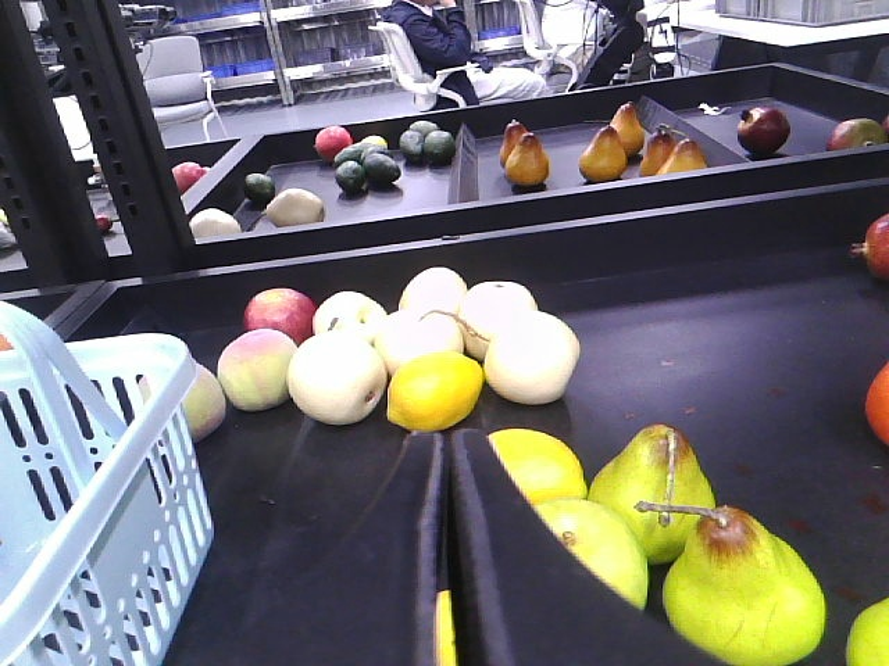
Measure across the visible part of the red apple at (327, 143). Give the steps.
Physical span ≈ 7.9 cm
Opposite edges: (318, 153), (344, 129)
Span in the image = sqrt((344 - 318)^2 + (153 - 129)^2) = 35 px
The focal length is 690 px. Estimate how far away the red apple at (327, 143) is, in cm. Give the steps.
Distance from the camera = focal length * physical span / span in the image = 690 * 7.9 / 35 = 155.7 cm
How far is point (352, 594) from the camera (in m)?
0.070
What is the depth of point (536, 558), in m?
0.078
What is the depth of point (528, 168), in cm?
114.6
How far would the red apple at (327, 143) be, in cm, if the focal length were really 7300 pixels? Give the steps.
Distance from the camera = focal length * physical span / span in the image = 7300 * 7.9 / 35 = 1647.7 cm
